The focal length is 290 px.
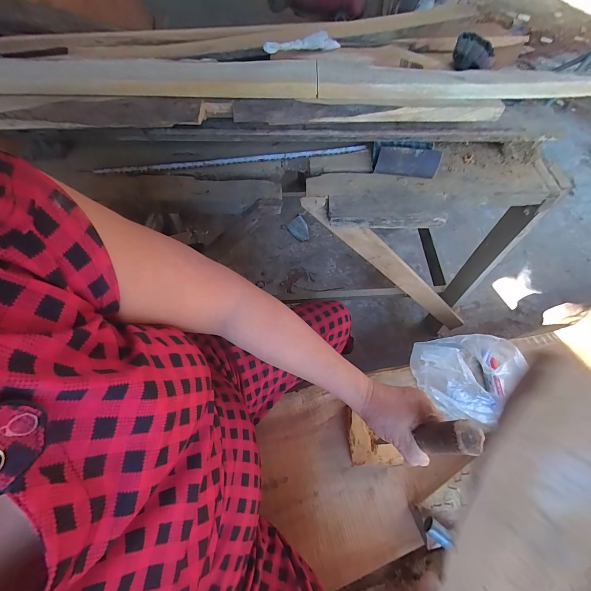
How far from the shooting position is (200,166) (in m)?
0.530

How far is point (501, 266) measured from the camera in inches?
47.67

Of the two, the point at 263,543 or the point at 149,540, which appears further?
the point at 263,543

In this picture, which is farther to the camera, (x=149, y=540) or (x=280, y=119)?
(x=280, y=119)

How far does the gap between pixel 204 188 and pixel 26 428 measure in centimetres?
44.9

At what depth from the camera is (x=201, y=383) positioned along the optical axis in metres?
0.232

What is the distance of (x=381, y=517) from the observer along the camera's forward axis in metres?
0.461

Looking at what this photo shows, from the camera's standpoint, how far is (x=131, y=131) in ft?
1.537

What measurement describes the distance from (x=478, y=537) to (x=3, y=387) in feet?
0.828

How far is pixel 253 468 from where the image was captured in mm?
323

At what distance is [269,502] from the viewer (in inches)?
17.98

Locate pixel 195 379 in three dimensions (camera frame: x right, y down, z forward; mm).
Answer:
(-77, 65, 225)

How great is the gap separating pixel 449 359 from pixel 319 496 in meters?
0.354

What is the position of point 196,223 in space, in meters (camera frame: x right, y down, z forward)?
(-0.178, -0.129, 0.525)

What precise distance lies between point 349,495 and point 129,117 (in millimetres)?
679

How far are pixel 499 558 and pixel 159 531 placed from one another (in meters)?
0.202

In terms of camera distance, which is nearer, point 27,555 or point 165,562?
point 27,555

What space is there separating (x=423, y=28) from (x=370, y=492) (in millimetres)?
826

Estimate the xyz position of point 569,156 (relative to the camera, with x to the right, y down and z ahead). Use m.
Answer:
(1.590, -0.808, 1.692)

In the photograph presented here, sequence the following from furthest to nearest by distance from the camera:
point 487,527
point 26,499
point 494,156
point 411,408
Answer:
point 494,156 → point 411,408 → point 487,527 → point 26,499

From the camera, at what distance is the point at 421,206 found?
480mm

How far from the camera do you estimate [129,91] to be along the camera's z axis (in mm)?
435

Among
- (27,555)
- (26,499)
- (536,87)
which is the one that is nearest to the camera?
(26,499)
